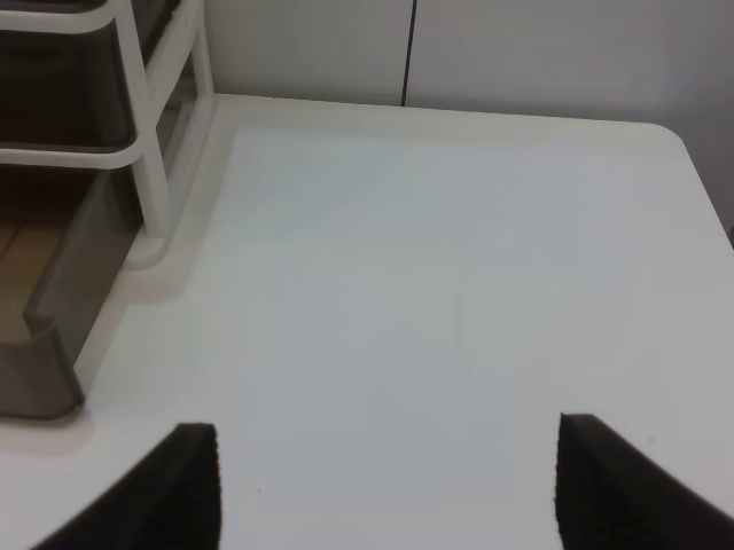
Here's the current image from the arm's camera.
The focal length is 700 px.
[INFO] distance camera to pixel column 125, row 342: 452 millimeters
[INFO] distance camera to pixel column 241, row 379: 439 millimeters
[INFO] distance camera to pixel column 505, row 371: 462 millimeters
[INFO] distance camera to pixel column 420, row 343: 472 millimeters
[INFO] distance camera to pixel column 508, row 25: 651 millimeters
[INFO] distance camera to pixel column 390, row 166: 611 millimeters
